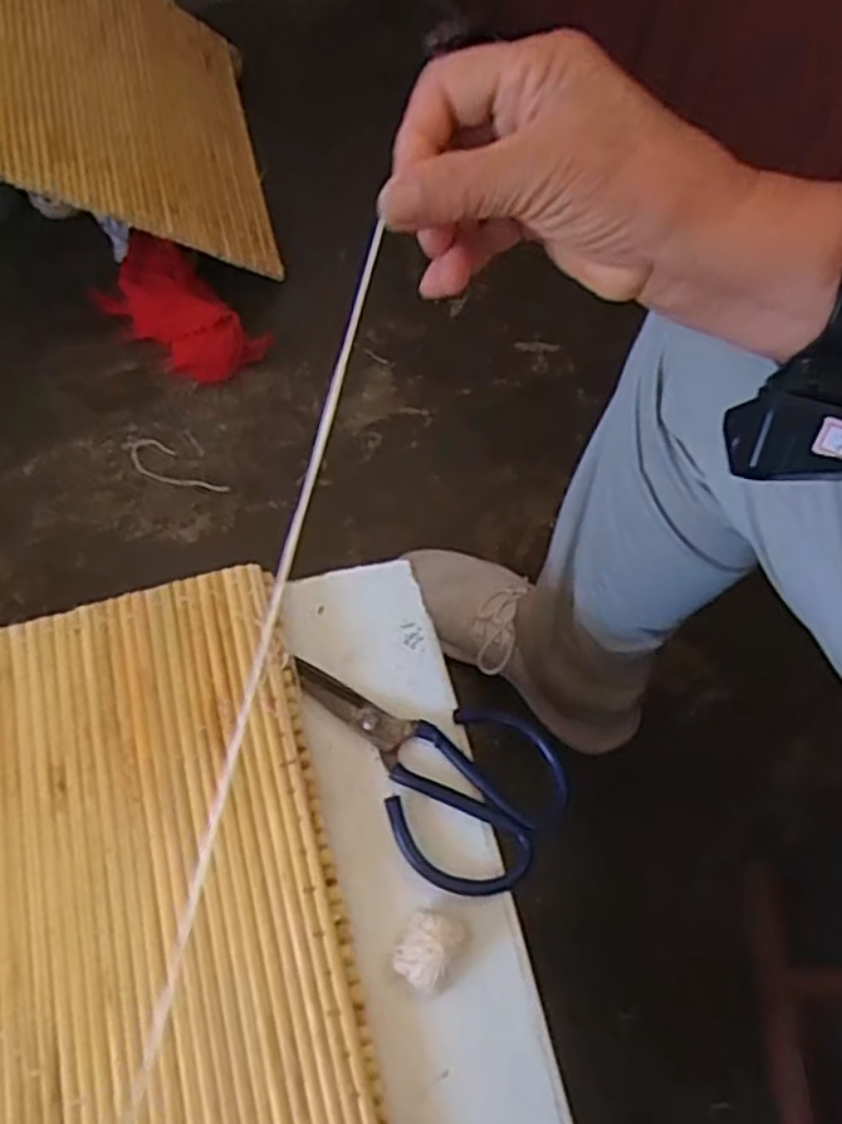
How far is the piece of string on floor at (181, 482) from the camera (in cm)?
85.9
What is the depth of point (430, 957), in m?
0.422
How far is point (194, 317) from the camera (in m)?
0.907
